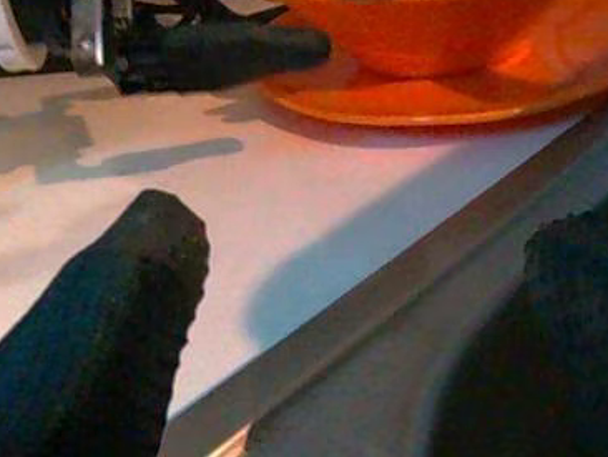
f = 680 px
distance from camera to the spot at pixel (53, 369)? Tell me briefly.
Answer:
0.065 meters, roughly.
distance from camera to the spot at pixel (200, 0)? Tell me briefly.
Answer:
0.482 meters, roughly.
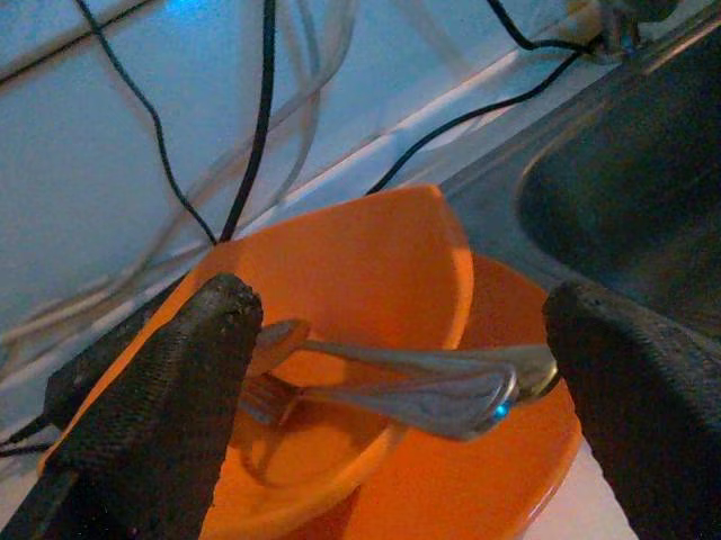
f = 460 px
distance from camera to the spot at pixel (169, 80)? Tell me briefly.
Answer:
0.294 meters, roughly.
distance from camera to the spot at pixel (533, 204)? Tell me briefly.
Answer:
0.315 meters, roughly.
